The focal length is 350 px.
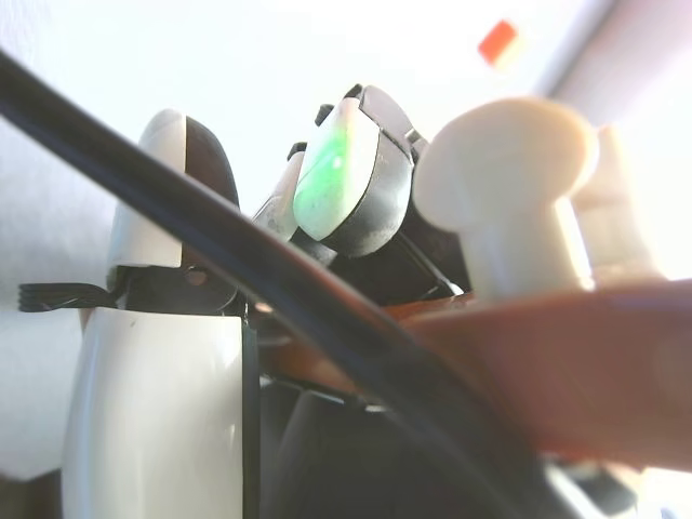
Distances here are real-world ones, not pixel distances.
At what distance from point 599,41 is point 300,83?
288 millimetres

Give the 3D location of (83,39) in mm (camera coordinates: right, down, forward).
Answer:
(-126, -103, 152)

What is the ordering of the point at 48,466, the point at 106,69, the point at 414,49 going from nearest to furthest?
the point at 106,69 → the point at 414,49 → the point at 48,466

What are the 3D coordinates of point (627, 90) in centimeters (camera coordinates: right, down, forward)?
(23.4, -16.0, 30.8)

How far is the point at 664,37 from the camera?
280 mm

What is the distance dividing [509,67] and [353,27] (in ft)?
0.52

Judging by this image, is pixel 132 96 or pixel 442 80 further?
pixel 442 80

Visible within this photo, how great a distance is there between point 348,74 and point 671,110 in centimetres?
27.7

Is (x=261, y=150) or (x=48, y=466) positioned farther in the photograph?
(x=48, y=466)

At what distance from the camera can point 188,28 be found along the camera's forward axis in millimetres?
171

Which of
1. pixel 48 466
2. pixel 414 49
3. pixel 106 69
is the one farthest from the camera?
pixel 48 466

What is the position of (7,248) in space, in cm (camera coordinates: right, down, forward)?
(-21.3, -1.2, 20.2)

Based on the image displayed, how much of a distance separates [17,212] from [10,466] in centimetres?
38.1

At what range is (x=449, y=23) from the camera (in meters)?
0.24

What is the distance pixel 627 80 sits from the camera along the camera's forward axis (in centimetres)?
30.7

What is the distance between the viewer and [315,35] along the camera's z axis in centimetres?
20.4

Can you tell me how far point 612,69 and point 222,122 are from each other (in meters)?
0.34

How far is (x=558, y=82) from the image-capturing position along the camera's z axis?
0.35 meters

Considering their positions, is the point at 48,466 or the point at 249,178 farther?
the point at 48,466

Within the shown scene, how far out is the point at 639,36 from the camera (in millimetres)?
293

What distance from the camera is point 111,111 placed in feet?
0.59

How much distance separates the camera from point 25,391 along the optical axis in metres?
0.31

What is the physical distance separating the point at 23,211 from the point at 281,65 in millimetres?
168
